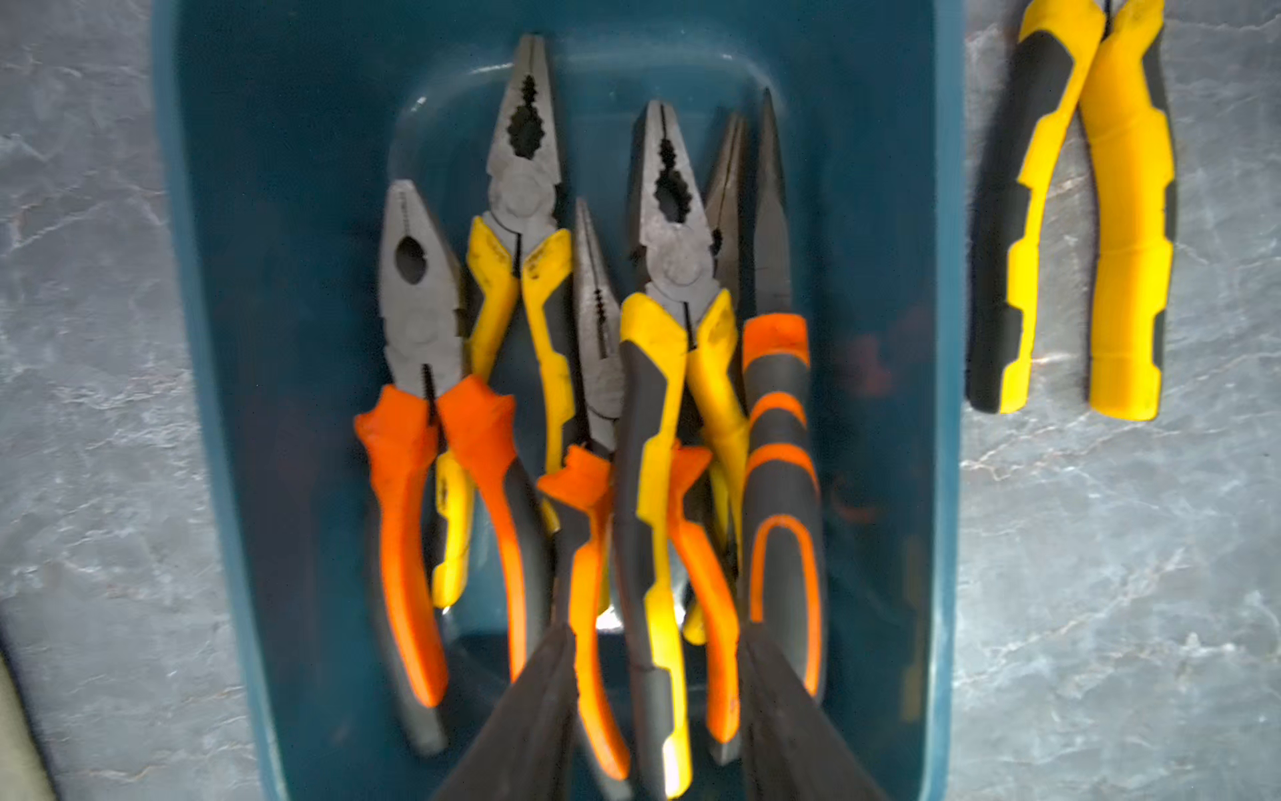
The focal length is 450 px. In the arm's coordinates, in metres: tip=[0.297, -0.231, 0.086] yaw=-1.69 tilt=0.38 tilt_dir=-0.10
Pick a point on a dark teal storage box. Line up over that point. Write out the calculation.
Dark teal storage box: at (207, 346)
Spot straight below the gripper: (647, 608)
Error right in the image ≈ -0.098 m
Error up in the image ≈ 0.060 m
Image right, in the arm's axes = (cos(yaw), sin(yaw)) = (cos(-1.69), sin(-1.69)) = (-0.119, -0.993)
Image up, in the arm's axes = (-sin(yaw), cos(yaw)) = (0.993, -0.119)
Move = error right × image right + error up × image up = -0.098 × (-0.119, -0.993) + 0.060 × (0.993, -0.119) = (0.071, 0.090) m
Target = tip + move = (0.297, -0.231) + (0.071, 0.090) = (0.368, -0.141) m
Distance to move = √(0.071² + 0.090²) = 0.115 m
Already lined up (within 0.02 m)? 0.115 ≥ 0.02, so no
